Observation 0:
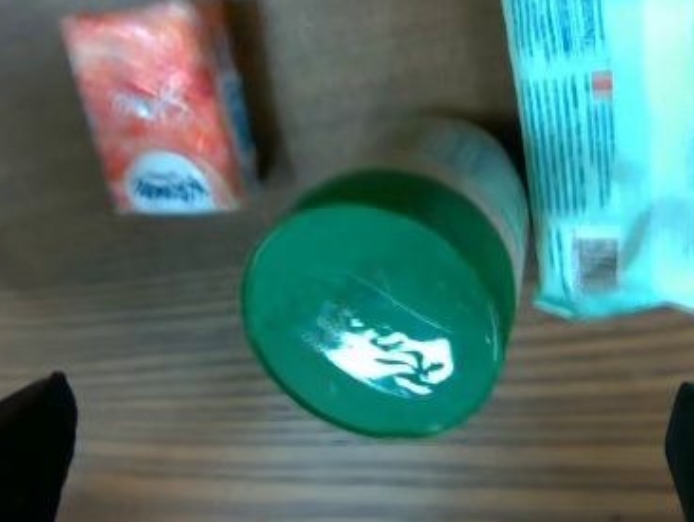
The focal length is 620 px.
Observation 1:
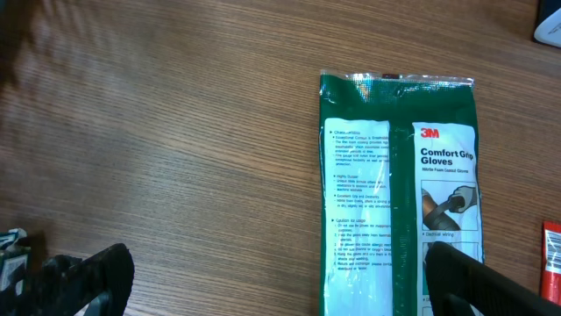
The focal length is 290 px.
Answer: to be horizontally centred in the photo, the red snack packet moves left.
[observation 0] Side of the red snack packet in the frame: left.
